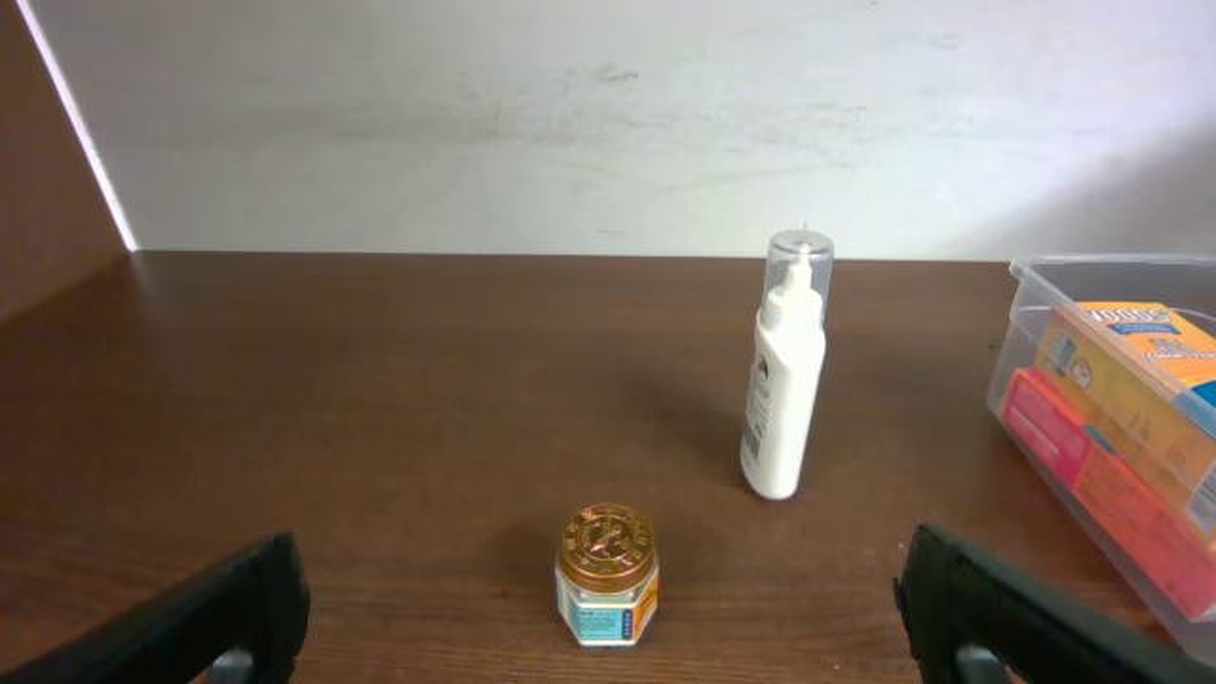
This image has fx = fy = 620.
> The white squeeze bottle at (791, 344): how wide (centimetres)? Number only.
3.3
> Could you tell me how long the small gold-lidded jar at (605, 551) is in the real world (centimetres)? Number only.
6.0
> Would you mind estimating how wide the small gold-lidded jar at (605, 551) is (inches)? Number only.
1.7
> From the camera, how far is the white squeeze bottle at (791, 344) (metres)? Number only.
0.298
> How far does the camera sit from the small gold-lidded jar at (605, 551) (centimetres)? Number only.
25.5
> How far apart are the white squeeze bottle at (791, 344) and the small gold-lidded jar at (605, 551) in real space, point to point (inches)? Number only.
5.2
